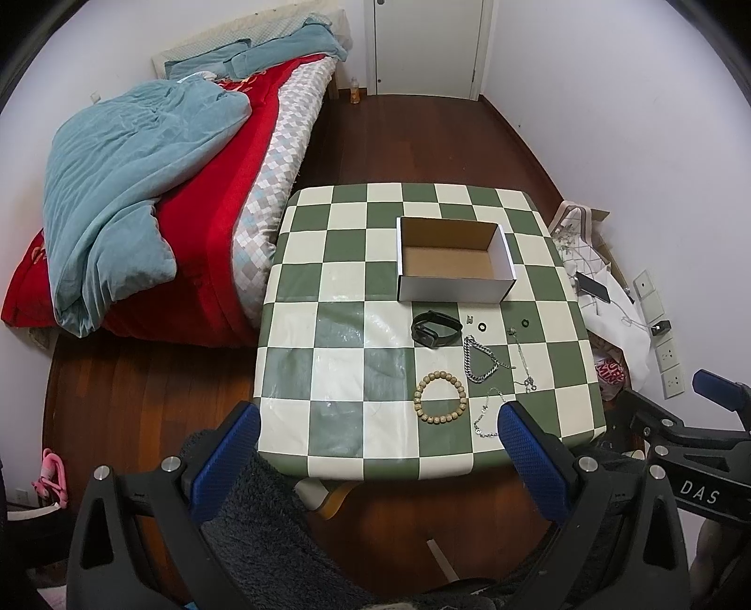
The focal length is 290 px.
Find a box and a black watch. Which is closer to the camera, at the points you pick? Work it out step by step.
Box: pixel (447, 261), depth ≈ 49.8 cm
Black watch: pixel (423, 335), depth ≈ 41.4 cm
Depths: 41.4 < 49.8
Answer: black watch
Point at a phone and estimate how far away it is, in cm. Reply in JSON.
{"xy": [587, 285], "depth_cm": 75.7}
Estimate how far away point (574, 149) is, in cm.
95.0
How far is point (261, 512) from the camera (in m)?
0.264
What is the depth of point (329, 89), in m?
1.730
